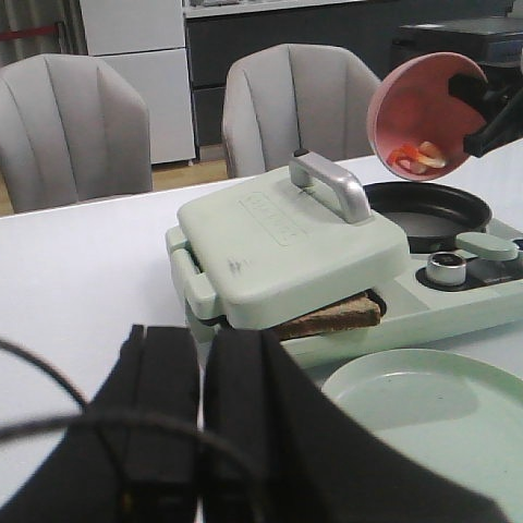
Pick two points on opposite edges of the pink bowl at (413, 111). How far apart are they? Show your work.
Real size ≈ 12.9 cm
Edge pixels: (424, 179), (428, 55)
Apparent size = √((428 - 424)² + (179 - 55)²) = 124 px
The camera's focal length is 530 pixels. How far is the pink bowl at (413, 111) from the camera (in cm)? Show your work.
Depth = focal length · real size / apparent size = 530 · 12.9 / 124 = 55.1 cm
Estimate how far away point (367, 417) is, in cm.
42.8
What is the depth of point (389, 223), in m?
0.46
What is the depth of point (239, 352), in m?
0.11
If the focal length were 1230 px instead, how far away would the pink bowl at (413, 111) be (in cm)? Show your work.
Depth = focal length · real size / apparent size = 1230 · 12.9 / 124 = 128.0 cm
